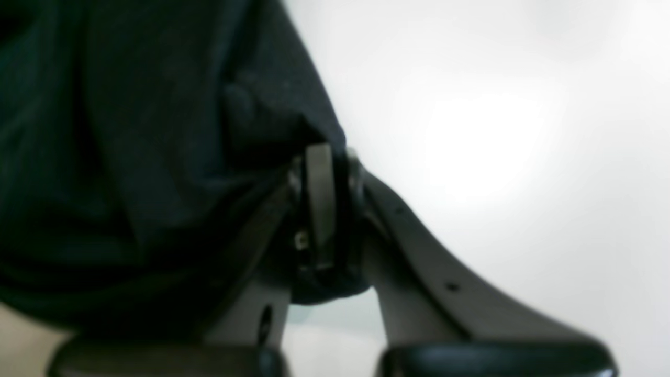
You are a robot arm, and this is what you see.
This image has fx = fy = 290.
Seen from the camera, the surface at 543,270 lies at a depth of 7 in.
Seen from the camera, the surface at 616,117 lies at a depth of 8 in.
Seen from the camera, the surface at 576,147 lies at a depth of 8 in.
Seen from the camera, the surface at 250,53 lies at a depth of 6 in.
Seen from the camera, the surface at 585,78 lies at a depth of 8 in.
